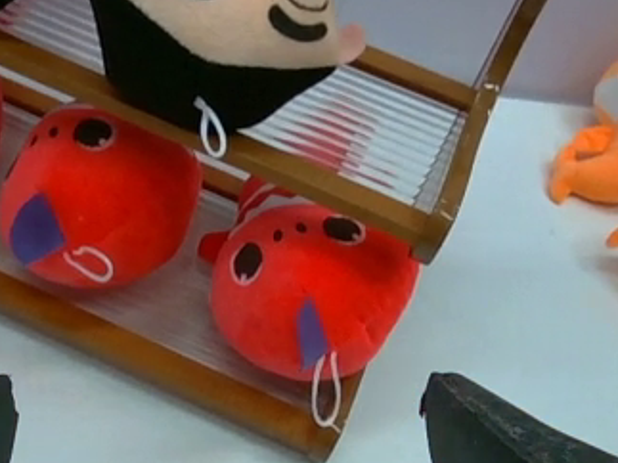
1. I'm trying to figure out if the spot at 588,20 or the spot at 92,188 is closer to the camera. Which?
the spot at 92,188
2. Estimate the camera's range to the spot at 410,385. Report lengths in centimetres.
49.0 cm
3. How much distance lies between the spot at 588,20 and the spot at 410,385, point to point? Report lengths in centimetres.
44.8 cm
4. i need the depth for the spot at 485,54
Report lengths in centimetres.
76.2 cm
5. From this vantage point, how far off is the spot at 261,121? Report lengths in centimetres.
36.4 cm
